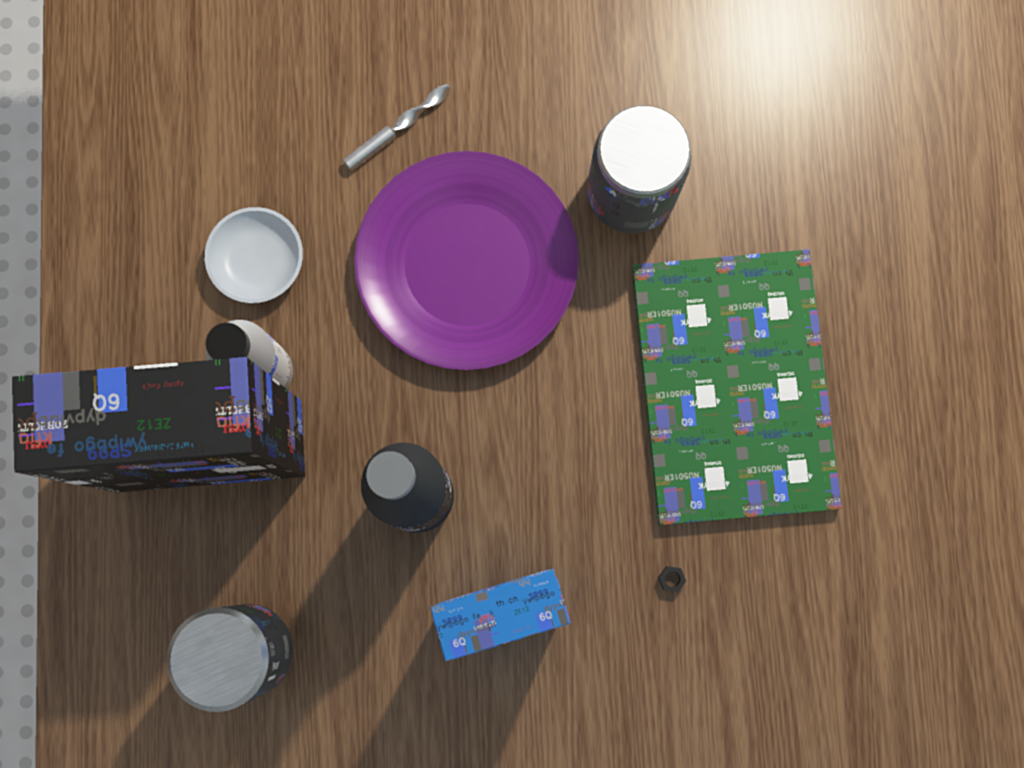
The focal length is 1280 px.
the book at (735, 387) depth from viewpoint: 104.7 cm
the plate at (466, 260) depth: 107.3 cm
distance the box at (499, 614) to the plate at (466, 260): 33.6 cm
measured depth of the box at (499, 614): 86.1 cm
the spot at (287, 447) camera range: 97.6 cm
